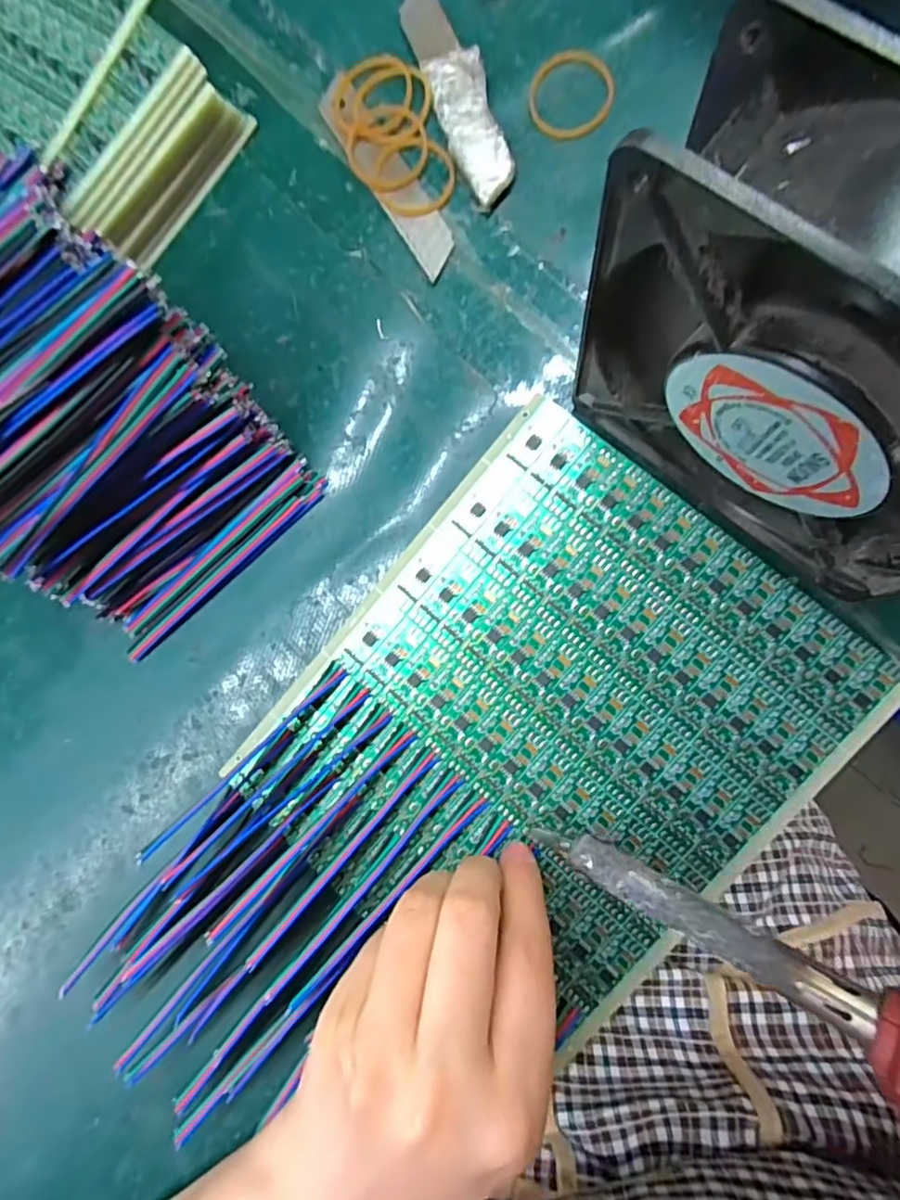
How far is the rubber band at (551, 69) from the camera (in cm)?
23.1
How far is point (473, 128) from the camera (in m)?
0.230
